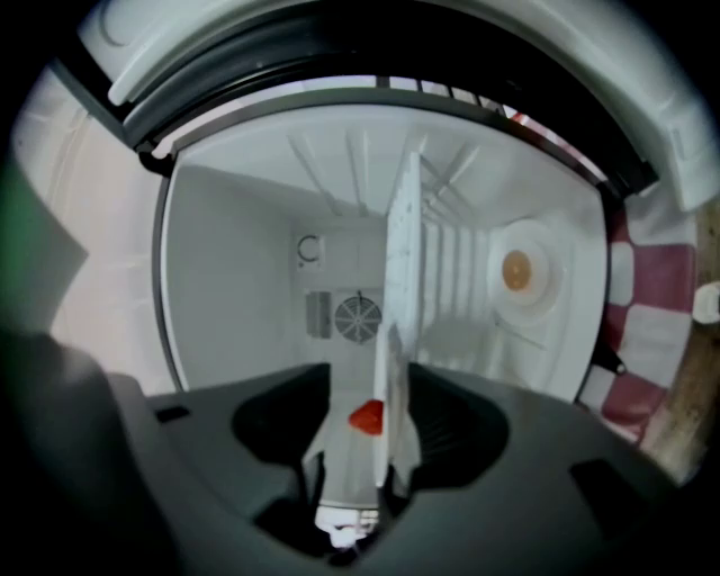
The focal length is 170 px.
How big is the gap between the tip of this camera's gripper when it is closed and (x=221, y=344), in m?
0.15

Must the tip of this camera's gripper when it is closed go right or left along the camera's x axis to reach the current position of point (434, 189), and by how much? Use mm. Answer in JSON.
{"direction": "right", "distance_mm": 83}

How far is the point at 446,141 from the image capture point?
8.7 centimetres

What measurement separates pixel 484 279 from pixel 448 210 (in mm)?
158

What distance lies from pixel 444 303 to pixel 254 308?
30.5cm

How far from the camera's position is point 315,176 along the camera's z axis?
0.460 ft

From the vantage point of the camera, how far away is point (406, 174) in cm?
12.3

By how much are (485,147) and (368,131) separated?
82 millimetres

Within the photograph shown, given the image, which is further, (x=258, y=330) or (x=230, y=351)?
(x=258, y=330)

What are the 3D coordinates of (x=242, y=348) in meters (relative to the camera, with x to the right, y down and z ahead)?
(-0.148, 0.080, 0.177)

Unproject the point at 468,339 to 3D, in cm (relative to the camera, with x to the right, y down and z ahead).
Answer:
(20.6, 10.8, 29.0)

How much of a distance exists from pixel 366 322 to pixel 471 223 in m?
0.24

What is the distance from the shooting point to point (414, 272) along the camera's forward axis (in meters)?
0.11

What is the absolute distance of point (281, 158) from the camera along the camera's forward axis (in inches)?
4.29

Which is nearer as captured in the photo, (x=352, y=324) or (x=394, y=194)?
(x=394, y=194)

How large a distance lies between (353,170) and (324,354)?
0.30 meters

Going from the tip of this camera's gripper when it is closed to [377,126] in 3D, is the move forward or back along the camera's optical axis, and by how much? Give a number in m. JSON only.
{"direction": "back", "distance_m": 0.024}

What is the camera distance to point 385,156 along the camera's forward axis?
11.2 centimetres

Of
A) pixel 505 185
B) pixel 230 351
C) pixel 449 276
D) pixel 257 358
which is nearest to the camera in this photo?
pixel 505 185

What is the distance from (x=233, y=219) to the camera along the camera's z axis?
153 mm

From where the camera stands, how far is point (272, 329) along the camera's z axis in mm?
244

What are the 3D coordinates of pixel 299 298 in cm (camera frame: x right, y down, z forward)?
(-11.4, 2.8, 29.8)

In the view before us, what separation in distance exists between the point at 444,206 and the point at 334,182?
141 millimetres

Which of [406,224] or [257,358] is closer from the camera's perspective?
[406,224]

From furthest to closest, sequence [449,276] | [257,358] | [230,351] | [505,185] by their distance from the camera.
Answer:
[449,276] → [257,358] → [230,351] → [505,185]

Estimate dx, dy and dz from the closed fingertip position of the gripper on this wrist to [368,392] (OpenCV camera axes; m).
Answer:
(0.020, 0.167, 0.203)

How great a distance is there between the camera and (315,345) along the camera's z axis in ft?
1.00
